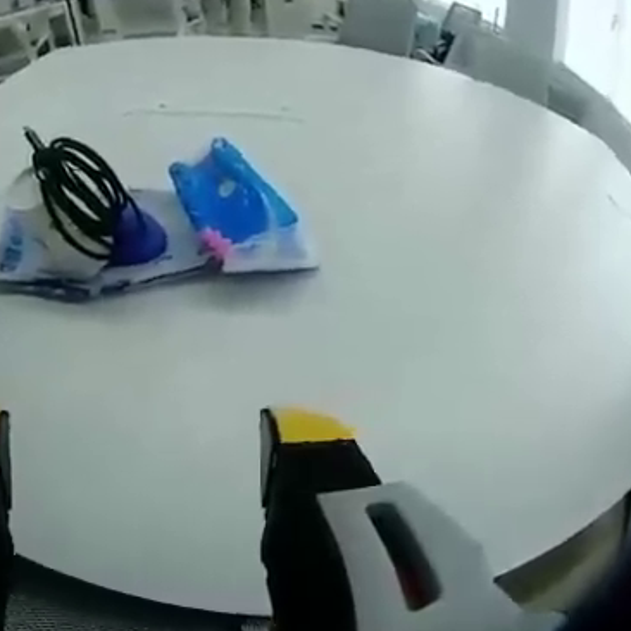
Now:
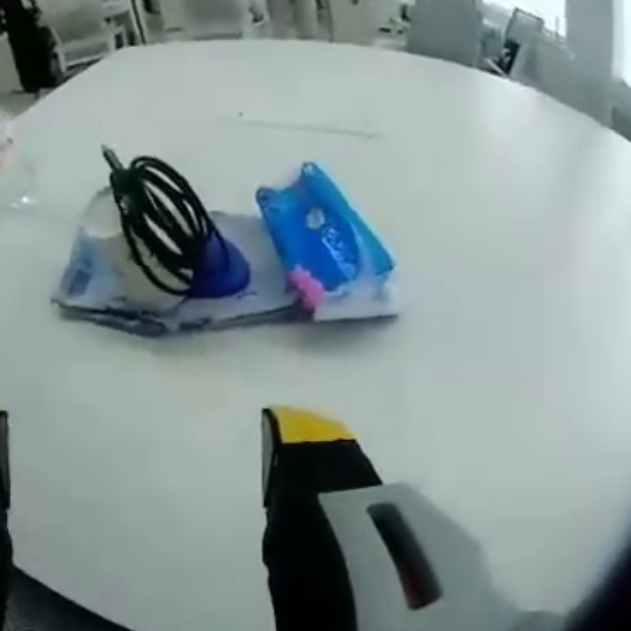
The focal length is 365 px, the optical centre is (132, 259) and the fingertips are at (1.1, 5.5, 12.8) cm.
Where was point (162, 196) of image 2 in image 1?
[82, 174]
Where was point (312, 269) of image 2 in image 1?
[222, 230]
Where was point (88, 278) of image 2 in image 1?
[19, 255]
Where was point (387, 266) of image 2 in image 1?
[291, 220]
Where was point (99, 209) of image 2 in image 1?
[22, 187]
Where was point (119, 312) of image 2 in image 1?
[46, 282]
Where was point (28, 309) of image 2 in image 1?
out of view
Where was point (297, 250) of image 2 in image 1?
[208, 215]
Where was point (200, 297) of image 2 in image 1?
[121, 264]
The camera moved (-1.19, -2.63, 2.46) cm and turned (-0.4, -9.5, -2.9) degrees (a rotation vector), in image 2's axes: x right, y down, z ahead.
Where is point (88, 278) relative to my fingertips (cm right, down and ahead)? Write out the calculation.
Same point in image 1: (19, 255)
Lens distortion: small
With the camera's turn undone = (19, 255) rotated by (0.4, 9.5, 2.9) degrees = (83, 249)
Parallax in y = 249 − 278 = -29 px
Pixels from centre = 249 − 259 = -10 px
Depth = (focal length × move down − pixels from centre × move ahead) ÷ parallax = (365 × (-2.63) − (-10) × 2.46) ÷ (-29) = (-959.95 − (-24.6)) ÷ (-29) = -935.35 ÷ (-29) = 32.3 cm
Right of the camera = (x − centre x) × depth ÷ focal length = (88 − 132) × 32.3 ÷ 365 = -3.9 cm
Down from the camera = (y − centre y) × depth ÷ focal length = (278 − 259) × 32.3 ÷ 365 = 1.7 cm
Offset = (right, down, depth) − fingertips = (-3.9, 1.7, 32.3) − (1.1, 5.5, 12.8) = (-5.0, -3.8, 19.5) cm
Is that point where the fingertips would close? no
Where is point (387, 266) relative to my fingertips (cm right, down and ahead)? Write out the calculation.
Same point in image 1: (291, 220)
Lens distortion: too large to triangulate
Depth ≈ 19.7 cm
Right of the camera ≈ 16.7 cm
Down from the camera ≈ 0.4 cm
Offset = (right, down, depth) − fingertips = (16.7, 0.4, 19.7) − (1.1, 5.5, 12.8) = (15.6, -5.1, 6.9) cm
Is that point where the fingertips would close? no
